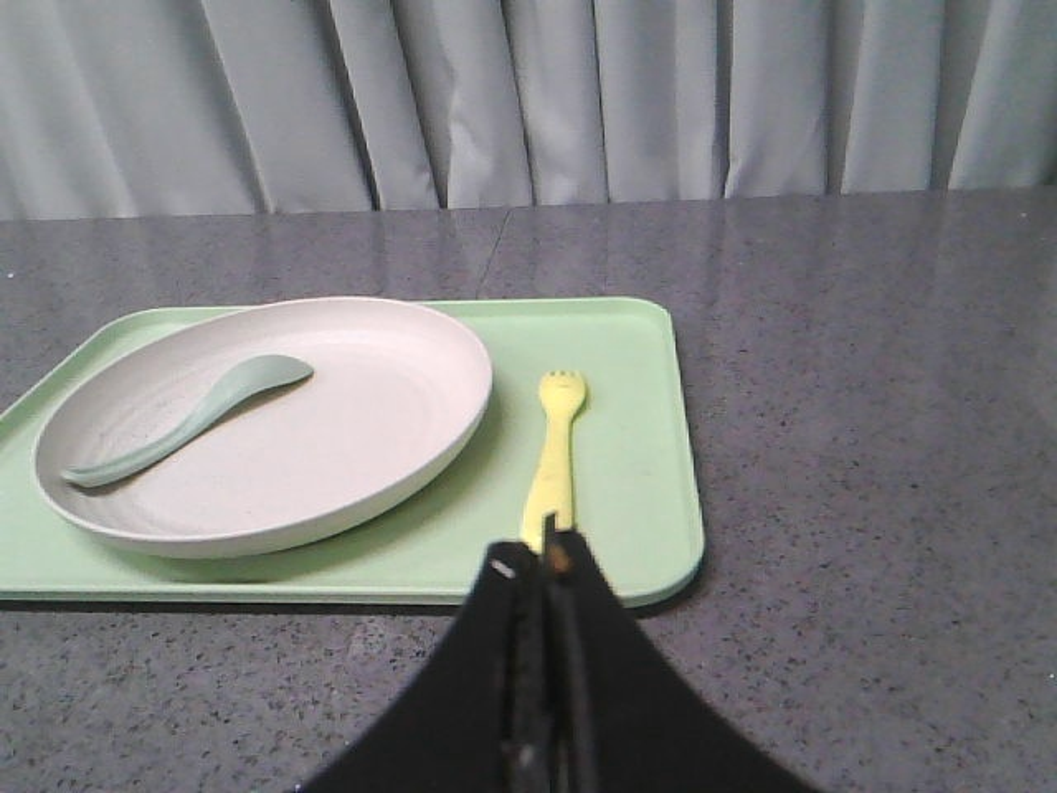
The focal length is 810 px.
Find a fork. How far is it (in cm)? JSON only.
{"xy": [564, 389], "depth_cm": 44.7}
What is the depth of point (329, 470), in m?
0.40
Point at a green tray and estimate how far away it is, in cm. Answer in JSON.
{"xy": [417, 554], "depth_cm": 35.1}
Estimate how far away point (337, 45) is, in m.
0.71
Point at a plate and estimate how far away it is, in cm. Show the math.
Location: (303, 466)
Edge pixels: (40, 489), (492, 368)
Span in the image = sqrt((492 - 40)**2 + (489 - 368)**2) = 468 px
True span ~ 21.3 cm
Depth = focal length * true span / span in the image = 810 * 21.3 / 468 = 36.9 cm
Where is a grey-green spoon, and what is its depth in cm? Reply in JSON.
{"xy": [261, 372], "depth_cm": 46.4}
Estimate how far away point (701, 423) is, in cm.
42.5
